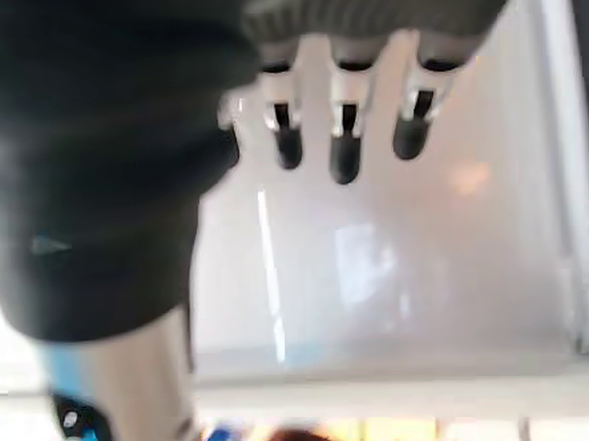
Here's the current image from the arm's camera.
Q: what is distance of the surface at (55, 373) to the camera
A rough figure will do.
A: roughly 8cm
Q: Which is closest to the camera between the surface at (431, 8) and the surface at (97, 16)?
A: the surface at (97, 16)
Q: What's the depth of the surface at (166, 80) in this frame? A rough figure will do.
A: roughly 6cm
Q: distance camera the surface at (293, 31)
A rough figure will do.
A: roughly 8cm
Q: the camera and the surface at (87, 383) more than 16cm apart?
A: no
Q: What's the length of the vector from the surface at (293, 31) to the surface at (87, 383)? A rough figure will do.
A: roughly 8cm
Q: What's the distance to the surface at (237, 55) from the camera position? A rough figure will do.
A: roughly 7cm
